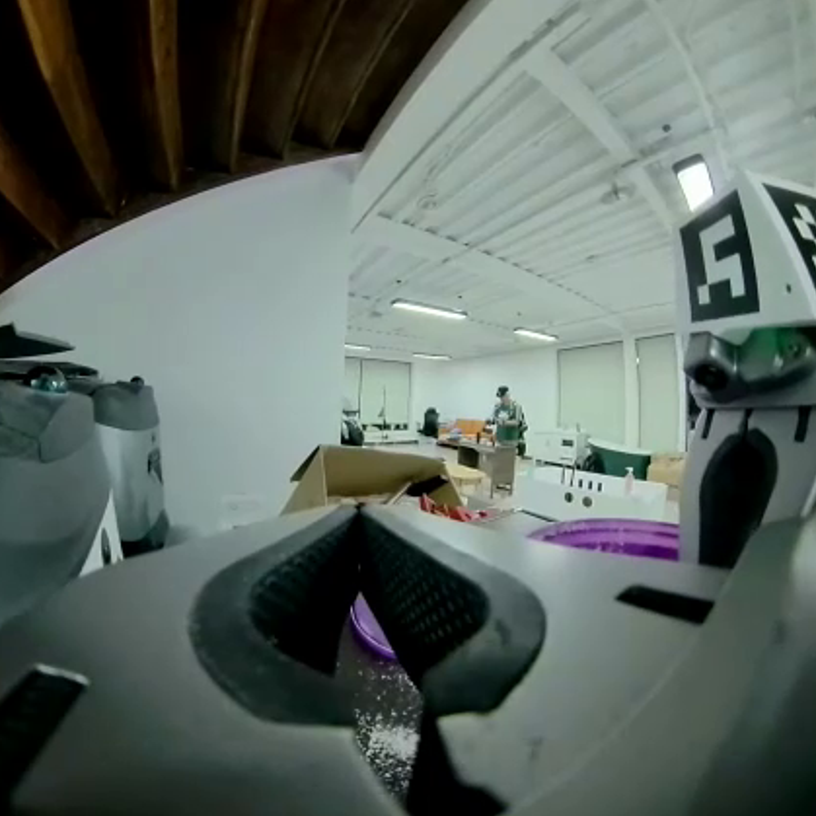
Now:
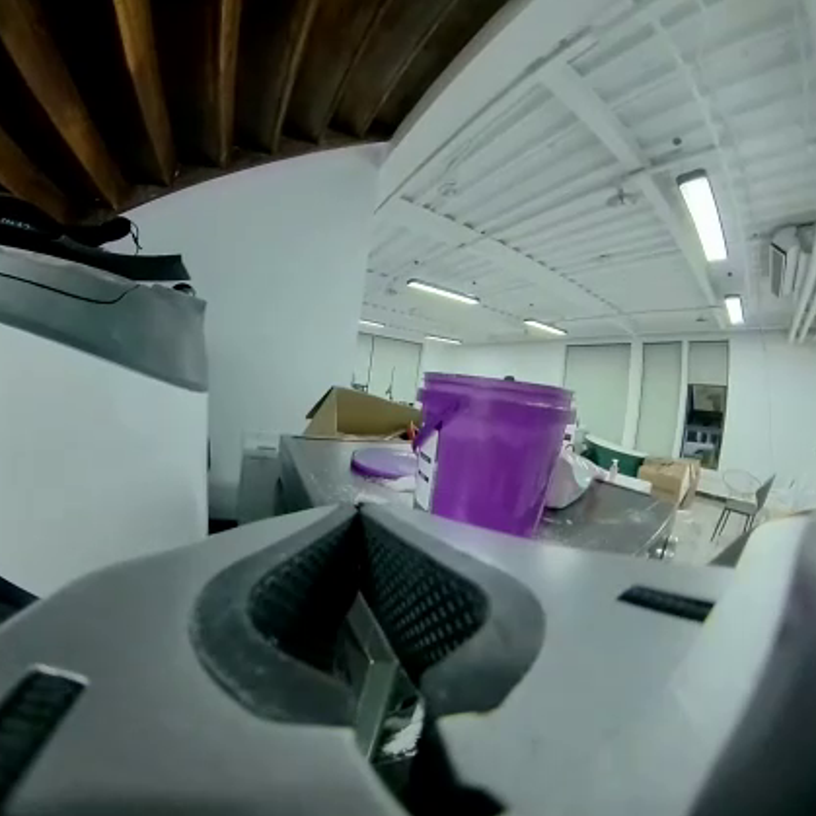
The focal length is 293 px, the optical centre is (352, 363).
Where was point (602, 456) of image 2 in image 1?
[607, 459]
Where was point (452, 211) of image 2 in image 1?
[433, 224]
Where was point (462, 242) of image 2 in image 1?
[446, 256]
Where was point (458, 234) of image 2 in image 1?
[441, 248]
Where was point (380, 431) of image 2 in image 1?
[374, 490]
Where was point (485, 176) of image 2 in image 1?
[467, 183]
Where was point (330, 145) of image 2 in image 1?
[295, 159]
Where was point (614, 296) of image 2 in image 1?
[603, 296]
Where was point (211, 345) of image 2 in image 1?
[174, 399]
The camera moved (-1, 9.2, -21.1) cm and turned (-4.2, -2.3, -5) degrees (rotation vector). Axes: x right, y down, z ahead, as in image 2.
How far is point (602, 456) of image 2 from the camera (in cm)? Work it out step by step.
In image 1: (607, 459)
Lens distortion: too large to triangulate
Depth by eye: about 391.2 cm
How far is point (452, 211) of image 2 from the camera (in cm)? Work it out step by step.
In image 1: (433, 224)
Lens distortion: too large to triangulate
Depth by eye: about 245.1 cm
